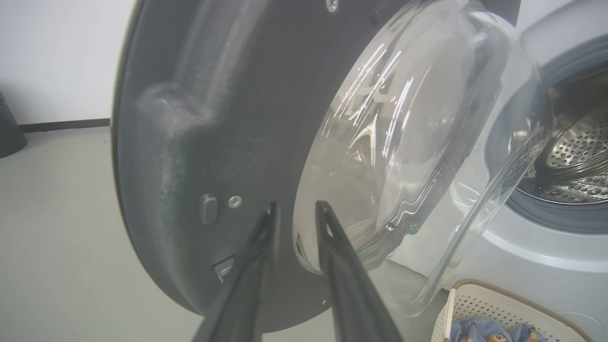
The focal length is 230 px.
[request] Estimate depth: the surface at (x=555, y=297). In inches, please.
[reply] Roughly 18.6 inches from the viewpoint.
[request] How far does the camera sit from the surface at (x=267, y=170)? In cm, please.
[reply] Maybe 12.3 centimeters.
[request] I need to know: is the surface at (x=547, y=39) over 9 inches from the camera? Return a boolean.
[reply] true
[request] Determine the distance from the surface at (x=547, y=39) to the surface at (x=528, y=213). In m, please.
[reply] Best guess: 0.310 meters.
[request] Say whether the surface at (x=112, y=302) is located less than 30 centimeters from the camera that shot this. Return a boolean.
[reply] false
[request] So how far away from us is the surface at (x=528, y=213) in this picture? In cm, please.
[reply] It's about 44.2 centimeters away.
